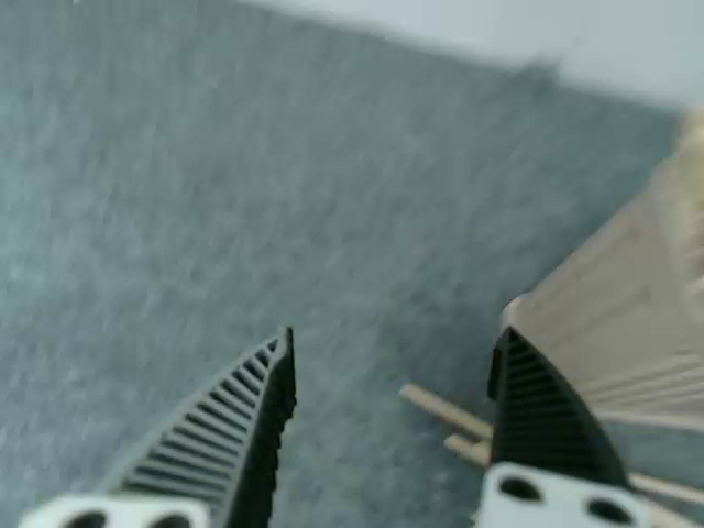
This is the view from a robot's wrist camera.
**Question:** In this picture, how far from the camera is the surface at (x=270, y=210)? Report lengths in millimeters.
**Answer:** 327 millimeters

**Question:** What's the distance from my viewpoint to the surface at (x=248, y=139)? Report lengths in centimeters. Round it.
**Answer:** 35 centimeters

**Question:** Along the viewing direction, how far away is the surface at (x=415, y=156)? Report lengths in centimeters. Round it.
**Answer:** 36 centimeters

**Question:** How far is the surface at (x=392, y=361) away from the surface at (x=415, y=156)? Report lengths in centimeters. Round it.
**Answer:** 15 centimeters

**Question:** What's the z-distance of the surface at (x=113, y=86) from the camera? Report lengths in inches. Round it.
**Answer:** 14 inches

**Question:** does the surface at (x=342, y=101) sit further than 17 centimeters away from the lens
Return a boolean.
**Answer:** true

